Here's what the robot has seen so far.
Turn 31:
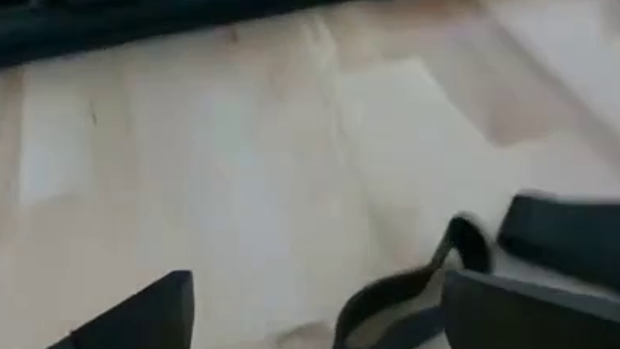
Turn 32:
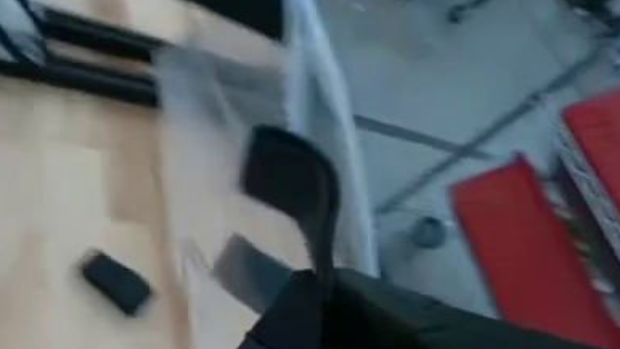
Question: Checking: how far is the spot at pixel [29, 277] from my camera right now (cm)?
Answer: 32.2

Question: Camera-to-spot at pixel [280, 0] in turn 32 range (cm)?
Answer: 15.7

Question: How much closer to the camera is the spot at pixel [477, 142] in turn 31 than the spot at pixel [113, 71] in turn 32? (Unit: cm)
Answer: 24.0

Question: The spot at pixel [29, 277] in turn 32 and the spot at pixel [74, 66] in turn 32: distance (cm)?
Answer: 18.8

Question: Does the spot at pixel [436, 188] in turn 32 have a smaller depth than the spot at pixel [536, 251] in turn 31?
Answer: no

